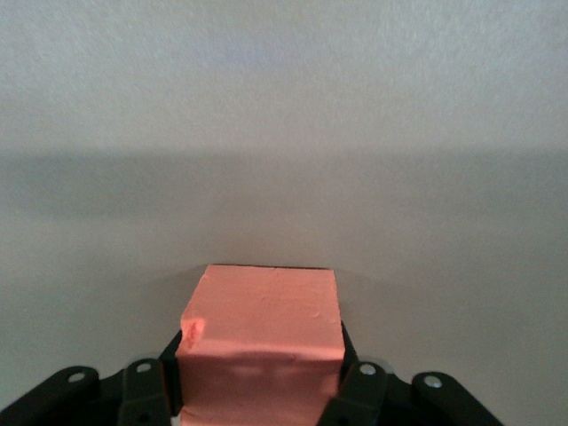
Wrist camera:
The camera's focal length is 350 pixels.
How far do you reckon the orange block at x=262, y=342 is from the surface at x=230, y=306?
[A] 0.2 centimetres
[B] 2.4 centimetres
[C] 1.1 centimetres
[D] 0.5 centimetres
Answer:
B
which is deeper the surface at x=230, y=306 or the surface at x=485, y=379
[A] the surface at x=485, y=379
[B] the surface at x=230, y=306
Answer:
A
What's the depth of the orange block at x=262, y=342 in this frame?
[A] 11.8 centimetres
[B] 6.4 centimetres
Answer:
A
Next: the surface at x=370, y=67 or the surface at x=145, y=252, which is closer to the camera?
[A] the surface at x=370, y=67
[B] the surface at x=145, y=252
Answer:
A
what is distance between the surface at x=489, y=298 and the surface at x=485, y=379
[A] 5.3 centimetres
[B] 11.6 centimetres
[C] 2.4 centimetres
Answer:
A
What depth would a depth sensor at the camera report for the surface at x=489, y=298?
[A] 11.6 centimetres
[B] 25.6 centimetres
[C] 17.2 centimetres
Answer:
C
